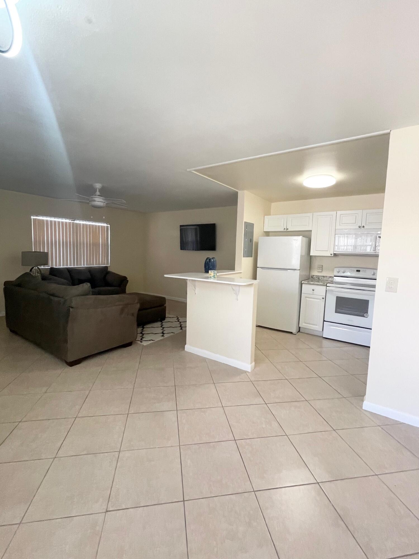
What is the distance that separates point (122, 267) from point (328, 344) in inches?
203

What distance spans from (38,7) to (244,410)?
272cm

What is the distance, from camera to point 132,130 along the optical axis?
2170mm

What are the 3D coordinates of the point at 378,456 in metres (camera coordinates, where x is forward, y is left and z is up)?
(1.77, -1.15, -1.20)

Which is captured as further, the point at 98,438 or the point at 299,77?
the point at 98,438

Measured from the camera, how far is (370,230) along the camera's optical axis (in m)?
3.79

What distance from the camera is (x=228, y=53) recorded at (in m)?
1.31

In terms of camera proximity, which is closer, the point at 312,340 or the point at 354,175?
the point at 354,175

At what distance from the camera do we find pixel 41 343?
124 inches

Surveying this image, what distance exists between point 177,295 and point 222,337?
370 centimetres

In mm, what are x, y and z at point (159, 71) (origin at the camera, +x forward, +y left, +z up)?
(1445, 278, 1161)

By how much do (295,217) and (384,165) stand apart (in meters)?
1.77

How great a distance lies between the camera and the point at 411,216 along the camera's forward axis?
2031 mm

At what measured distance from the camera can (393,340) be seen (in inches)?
85.3

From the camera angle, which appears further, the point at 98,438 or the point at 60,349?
the point at 60,349

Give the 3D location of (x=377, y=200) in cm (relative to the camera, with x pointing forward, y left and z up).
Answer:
(409, -265, 124)

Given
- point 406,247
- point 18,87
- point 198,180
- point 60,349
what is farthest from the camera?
point 198,180

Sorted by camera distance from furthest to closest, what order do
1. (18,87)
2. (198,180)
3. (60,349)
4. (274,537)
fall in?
(198,180) > (60,349) > (18,87) > (274,537)

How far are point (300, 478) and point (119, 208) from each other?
6347 millimetres

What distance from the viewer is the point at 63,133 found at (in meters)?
2.25

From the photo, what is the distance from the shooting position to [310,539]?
124 cm

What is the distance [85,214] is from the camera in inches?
230

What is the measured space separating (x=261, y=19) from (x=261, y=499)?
7.70ft
